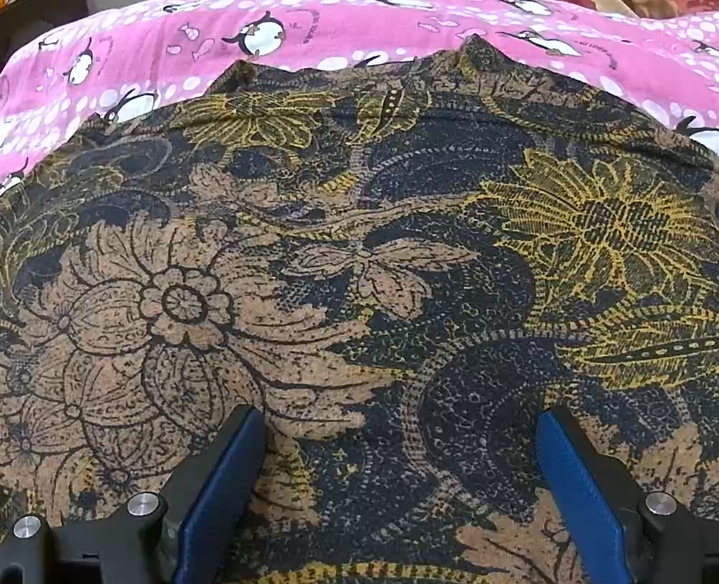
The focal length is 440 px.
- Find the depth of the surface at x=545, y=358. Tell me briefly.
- 0.117 metres, roughly.
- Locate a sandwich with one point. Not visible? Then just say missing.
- missing
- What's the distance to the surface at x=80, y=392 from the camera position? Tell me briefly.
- I'd estimate 0.120 metres.
